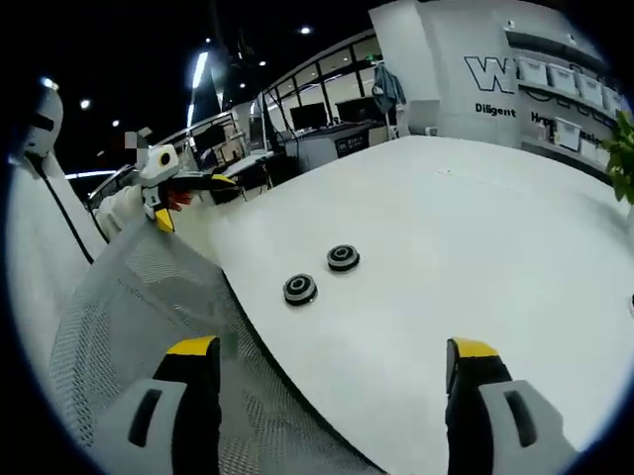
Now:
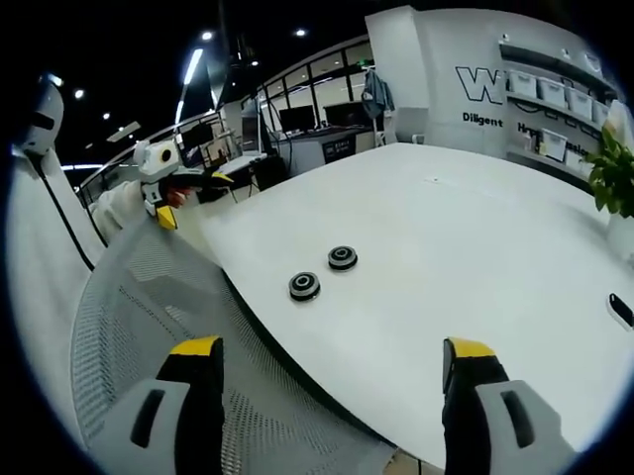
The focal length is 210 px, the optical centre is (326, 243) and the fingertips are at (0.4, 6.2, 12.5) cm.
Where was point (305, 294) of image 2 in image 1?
[300, 298]
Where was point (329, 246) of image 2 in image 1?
[329, 247]
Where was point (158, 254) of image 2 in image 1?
[157, 256]
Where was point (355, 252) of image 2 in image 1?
[356, 251]
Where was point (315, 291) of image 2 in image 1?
[311, 294]
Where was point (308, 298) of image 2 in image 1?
[304, 302]
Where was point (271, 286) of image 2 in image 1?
[267, 289]
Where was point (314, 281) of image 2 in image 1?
[310, 284]
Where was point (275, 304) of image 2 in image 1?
[269, 308]
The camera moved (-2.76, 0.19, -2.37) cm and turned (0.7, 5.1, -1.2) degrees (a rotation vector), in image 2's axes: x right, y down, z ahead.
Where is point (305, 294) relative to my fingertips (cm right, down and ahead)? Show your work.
In image 1: (300, 298)
Lens distortion: small
Without the rotation = (300, 298) rotated by (-0.7, -5.1, 1.2) degrees = (279, 301)
Parallax in x = 279 - 305 = -26 px
Pixels from centre = 279 - 326 = -47 px
Depth = (focal length * move right - pixels from centre * move ahead) / parallax = (210 * (-2.76) - (-47) * (-2.37)) / (-26) = (-579.6 - 111.39) / (-26) = -690.99 / (-26) = 26.6 cm
Right of the camera = (x - centre x) * depth / focal length = (305 - 326) * 26.6 / 210 = -2.7 cm
Down from the camera = (y - centre y) * depth / focal length = (294 - 243) * 26.6 / 210 = 6.5 cm
Offset = (right, down, depth) - fingertips = (-2.7, 6.5, 26.6) - (0.4, 6.2, 12.5) = (-3.1, 0.3, 14.1) cm
Between the fingers? no
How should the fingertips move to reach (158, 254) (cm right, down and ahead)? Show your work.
In image 1: (157, 256)
Lens distortion: too large to triangulate
Depth by eye ~ 23.0 cm
Right of the camera ~ -24.0 cm
Down from the camera ~ 1.6 cm
Offset = (right, down, depth) - fingertips = (-24.0, 1.6, 23.0) - (0.4, 6.2, 12.5) = (-24.4, -4.6, 10.5) cm
Between the fingers? no
